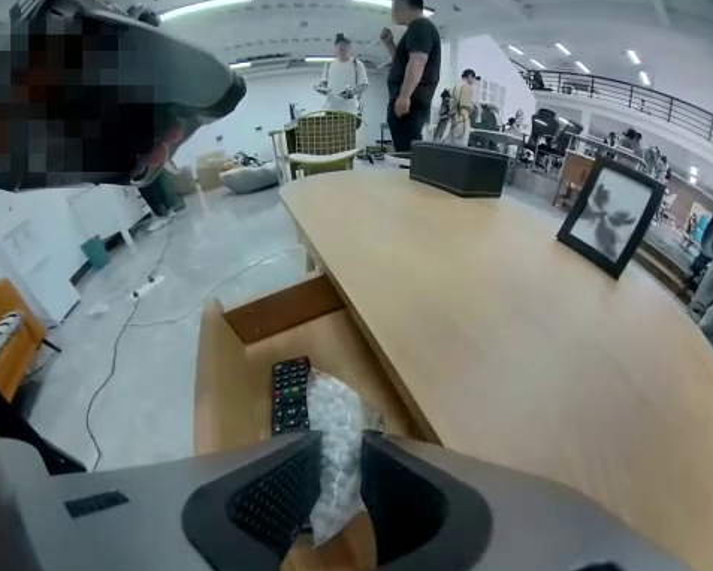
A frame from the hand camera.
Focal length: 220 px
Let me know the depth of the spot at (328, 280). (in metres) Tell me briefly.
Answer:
0.284 metres from the camera.
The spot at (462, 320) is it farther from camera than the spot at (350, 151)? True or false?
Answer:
False.
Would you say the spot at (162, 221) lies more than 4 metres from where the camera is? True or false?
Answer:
False.
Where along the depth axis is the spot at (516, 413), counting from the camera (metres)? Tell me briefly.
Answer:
0.094 metres.
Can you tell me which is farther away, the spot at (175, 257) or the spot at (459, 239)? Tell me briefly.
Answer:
The spot at (175, 257) is the farther one.
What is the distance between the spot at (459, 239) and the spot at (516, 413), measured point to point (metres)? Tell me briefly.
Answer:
~0.216 metres
